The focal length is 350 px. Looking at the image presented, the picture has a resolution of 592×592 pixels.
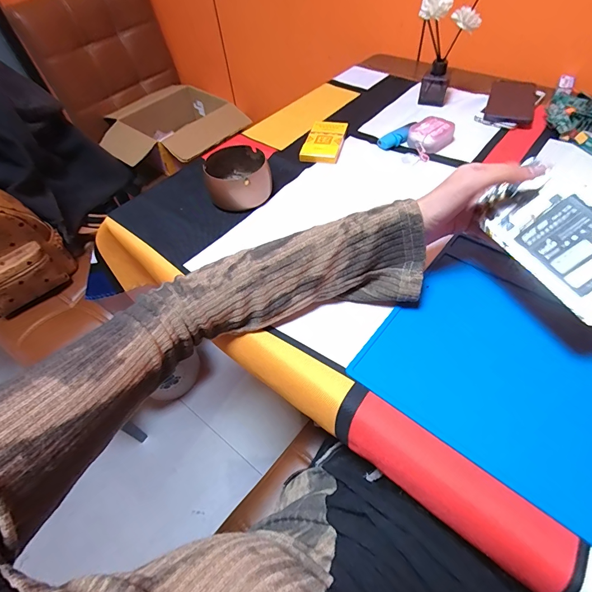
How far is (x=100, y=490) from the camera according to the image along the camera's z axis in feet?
3.134

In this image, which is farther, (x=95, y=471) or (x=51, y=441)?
(x=95, y=471)

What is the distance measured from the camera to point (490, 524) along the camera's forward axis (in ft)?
0.812

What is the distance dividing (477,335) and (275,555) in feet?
0.839

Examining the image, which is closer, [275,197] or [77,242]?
[275,197]

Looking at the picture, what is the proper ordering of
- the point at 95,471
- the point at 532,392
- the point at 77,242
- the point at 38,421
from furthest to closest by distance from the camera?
the point at 95,471, the point at 77,242, the point at 532,392, the point at 38,421

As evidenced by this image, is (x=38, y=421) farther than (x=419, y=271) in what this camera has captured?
No

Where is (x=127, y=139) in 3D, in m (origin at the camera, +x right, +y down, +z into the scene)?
(-0.520, -0.484, 1.073)

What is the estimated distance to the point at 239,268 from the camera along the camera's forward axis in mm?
324

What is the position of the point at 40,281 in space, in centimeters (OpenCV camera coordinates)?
(-55.8, -3.2, 76.0)

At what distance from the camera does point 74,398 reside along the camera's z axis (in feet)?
0.729

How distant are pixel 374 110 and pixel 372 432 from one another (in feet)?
1.796

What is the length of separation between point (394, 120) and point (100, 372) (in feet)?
1.905

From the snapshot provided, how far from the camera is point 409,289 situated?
329mm

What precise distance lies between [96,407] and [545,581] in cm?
31.7

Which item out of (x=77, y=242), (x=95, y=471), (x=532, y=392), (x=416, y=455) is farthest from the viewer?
(x=95, y=471)

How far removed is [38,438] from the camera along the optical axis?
197 millimetres

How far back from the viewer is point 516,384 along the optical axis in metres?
0.311

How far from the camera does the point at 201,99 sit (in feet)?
3.936

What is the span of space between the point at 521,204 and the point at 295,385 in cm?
26.0

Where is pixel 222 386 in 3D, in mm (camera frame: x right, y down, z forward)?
(-236, 291, 1123)

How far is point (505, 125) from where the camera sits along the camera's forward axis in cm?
54.5

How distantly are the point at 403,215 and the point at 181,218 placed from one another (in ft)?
1.011
